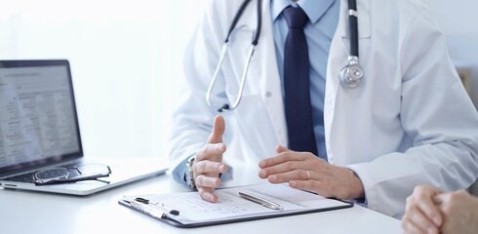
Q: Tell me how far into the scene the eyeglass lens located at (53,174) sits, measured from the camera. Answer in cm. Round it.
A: Roughly 151 centimetres.
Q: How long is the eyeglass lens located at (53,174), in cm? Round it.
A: I'd guess 6 centimetres.
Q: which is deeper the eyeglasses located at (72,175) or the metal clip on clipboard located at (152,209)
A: I think the eyeglasses.
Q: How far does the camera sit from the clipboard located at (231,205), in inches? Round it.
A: It's 52 inches away.
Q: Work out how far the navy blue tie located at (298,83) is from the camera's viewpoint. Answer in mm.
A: It's about 1692 millimetres away.
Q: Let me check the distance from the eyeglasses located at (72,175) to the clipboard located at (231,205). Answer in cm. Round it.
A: The distance is about 34 centimetres.
